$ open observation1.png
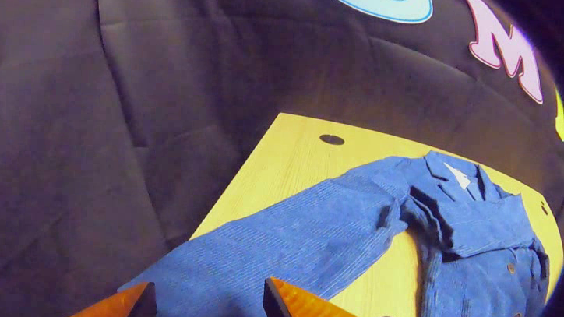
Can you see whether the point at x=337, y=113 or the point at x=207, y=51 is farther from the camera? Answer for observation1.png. the point at x=337, y=113
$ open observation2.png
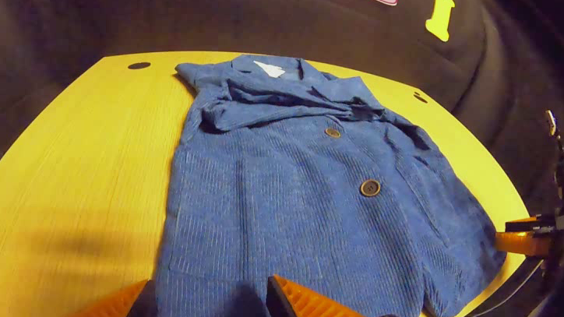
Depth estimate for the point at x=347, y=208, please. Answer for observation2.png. 23.9 centimeters
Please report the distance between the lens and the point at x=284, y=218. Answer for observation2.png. 21.3 centimeters
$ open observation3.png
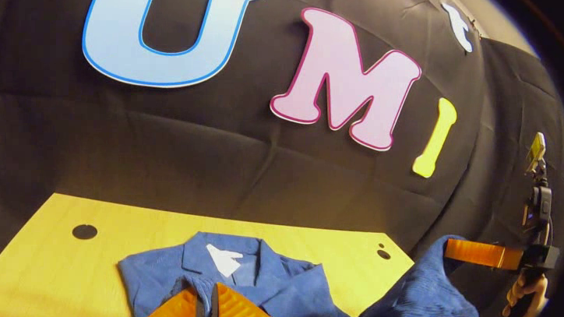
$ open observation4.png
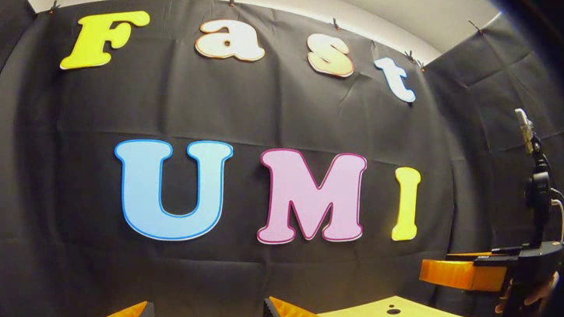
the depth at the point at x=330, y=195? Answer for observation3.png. 69.5 centimeters
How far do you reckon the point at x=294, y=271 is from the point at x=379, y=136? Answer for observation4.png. 61.0 centimeters
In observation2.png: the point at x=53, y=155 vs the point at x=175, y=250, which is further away the point at x=53, y=155
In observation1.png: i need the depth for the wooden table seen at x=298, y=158 43.6 centimeters
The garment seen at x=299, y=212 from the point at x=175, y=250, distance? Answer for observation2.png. 11.5 centimeters
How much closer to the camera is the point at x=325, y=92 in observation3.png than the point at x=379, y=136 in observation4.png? 35.1 centimeters
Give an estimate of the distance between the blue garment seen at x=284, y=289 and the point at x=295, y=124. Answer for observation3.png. 38.4 centimeters
